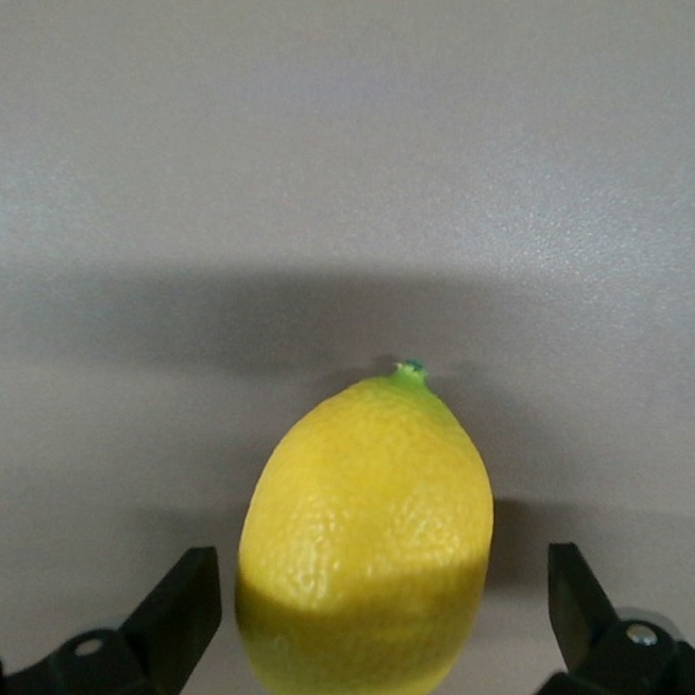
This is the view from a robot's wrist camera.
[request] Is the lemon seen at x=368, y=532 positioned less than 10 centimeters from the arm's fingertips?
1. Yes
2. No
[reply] 1. Yes
